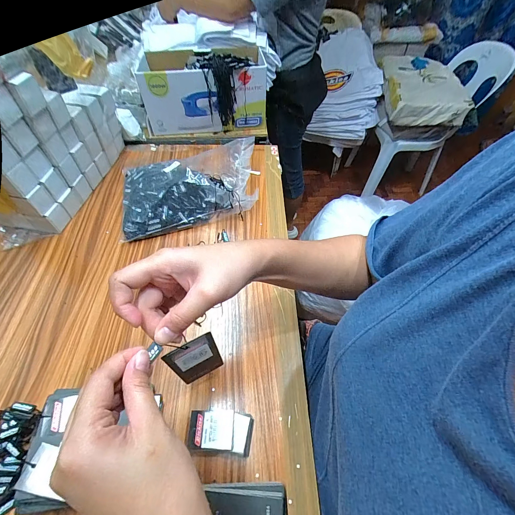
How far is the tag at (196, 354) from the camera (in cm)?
28.3
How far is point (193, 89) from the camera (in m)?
0.573
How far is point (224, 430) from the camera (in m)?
0.308
